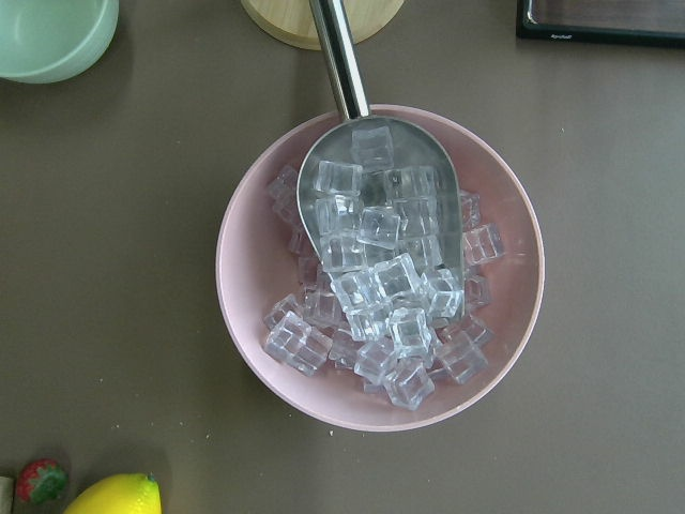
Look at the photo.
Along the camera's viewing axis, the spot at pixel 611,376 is 38.5cm out.
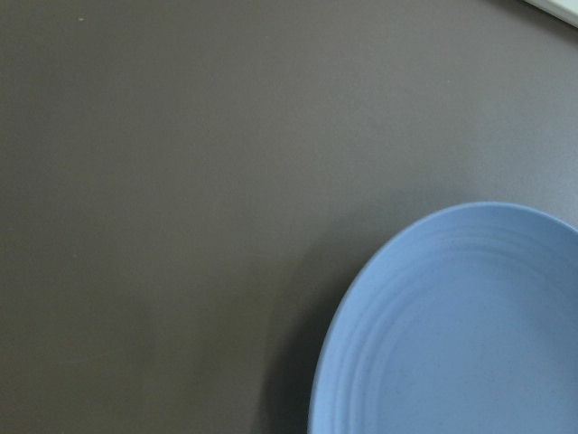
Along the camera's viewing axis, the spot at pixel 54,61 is 20.3cm out.
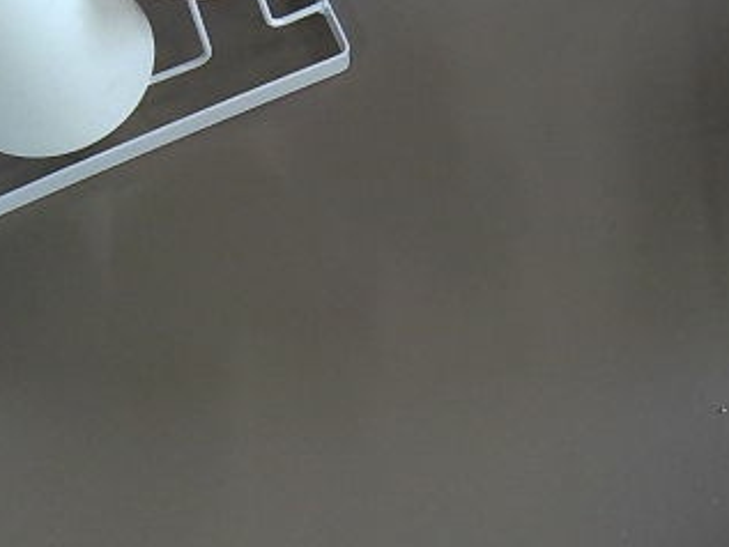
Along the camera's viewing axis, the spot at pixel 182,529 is 42.8cm out.
